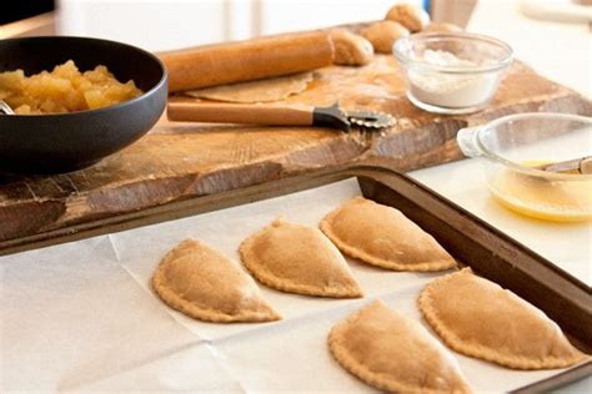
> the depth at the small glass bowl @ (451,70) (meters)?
1.65 metres.
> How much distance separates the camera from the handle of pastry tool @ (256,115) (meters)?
1.60 metres.
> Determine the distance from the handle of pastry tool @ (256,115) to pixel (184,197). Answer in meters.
Around 0.16 metres, point to point.
